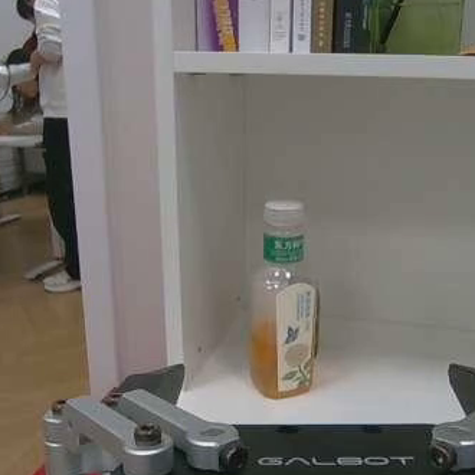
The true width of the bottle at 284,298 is seven centimetres.
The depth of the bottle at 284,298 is fifty-six centimetres.
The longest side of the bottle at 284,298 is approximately twenty-one centimetres.
